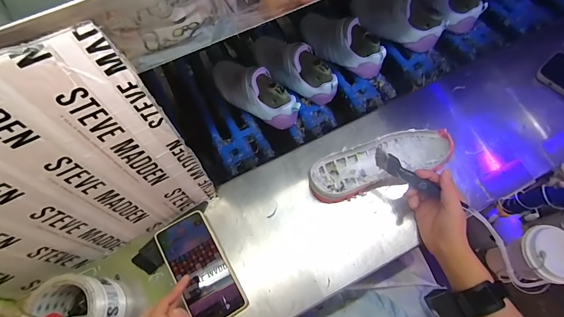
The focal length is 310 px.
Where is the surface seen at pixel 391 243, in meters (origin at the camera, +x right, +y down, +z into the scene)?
(0.173, 0.134, 0.483)

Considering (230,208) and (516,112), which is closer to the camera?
(230,208)

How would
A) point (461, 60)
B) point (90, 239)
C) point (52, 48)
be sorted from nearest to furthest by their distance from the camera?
point (52, 48) < point (90, 239) < point (461, 60)

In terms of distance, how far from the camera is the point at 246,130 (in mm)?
629

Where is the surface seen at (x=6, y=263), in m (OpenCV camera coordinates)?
(-0.358, 0.137, 0.423)

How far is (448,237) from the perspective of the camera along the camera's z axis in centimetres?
42.5

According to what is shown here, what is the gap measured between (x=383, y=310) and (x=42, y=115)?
56.4 centimetres

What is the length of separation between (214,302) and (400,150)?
1.276ft

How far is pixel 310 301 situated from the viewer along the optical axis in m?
0.462

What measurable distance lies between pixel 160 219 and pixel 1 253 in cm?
19.0

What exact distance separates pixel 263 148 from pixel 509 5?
68.1 centimetres

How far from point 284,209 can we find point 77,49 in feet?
1.160

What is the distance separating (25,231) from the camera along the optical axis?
0.397 meters

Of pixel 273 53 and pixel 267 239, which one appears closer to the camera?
pixel 267 239

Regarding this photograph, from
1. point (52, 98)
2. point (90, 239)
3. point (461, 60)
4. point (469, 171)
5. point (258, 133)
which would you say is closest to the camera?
point (52, 98)

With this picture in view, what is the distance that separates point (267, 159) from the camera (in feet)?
1.989

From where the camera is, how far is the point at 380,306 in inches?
21.68

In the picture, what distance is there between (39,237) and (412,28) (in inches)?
28.40

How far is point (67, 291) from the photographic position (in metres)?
0.479

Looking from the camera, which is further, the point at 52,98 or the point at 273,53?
the point at 273,53

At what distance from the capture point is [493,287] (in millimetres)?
394

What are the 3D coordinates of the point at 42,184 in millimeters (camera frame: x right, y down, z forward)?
(-259, 28, 353)

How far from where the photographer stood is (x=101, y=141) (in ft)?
1.122
